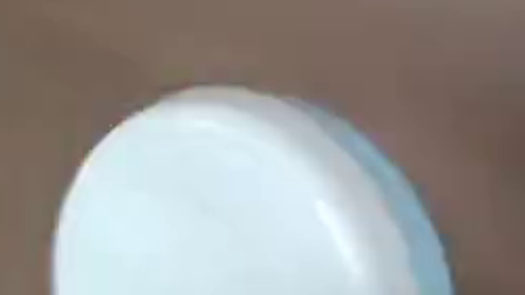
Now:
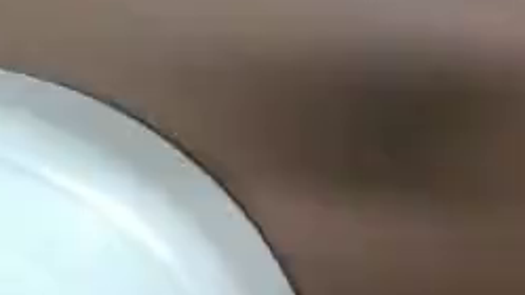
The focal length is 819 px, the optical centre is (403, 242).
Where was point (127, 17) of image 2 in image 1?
[404, 98]
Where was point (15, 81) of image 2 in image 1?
[331, 118]
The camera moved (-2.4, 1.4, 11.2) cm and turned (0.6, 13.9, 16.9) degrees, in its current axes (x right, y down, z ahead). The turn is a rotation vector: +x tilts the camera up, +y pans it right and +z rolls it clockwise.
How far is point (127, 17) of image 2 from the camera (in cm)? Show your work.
In image 1: (404, 98)
Lens distortion: small
With the camera's turn undone = (404, 98) rotated by (-0.6, -13.9, -16.9) degrees = (162, 138)
Shift in y = 138 - 17 = 121 px
Pixels from centre = 138 - 242 = -104 px
Depth = (focal length * move down - pixels from centre * move ahead) / shift = (819 * 1.4 - (-104) * 11.2) / 121 = (1146.6 - (-1164.8)) / 121 = 2311.4 / 121 = 19.1 cm
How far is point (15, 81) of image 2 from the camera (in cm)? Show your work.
In image 1: (331, 118)
Lens distortion: small
With the camera's turn undone = (331, 118) rotated by (-0.6, -13.9, -16.9) degrees = (91, 178)
Shift in y = 178 - 81 = 97 px
Pixels from centre = 178 - 242 = -64 px
Depth = (focal length * move down - pixels from centre * move ahead) / shift = (819 * 1.4 - (-64) * 11.2) / 97 = (1146.6 - (-716.8)) / 97 = 1863.4 / 97 = 19.2 cm
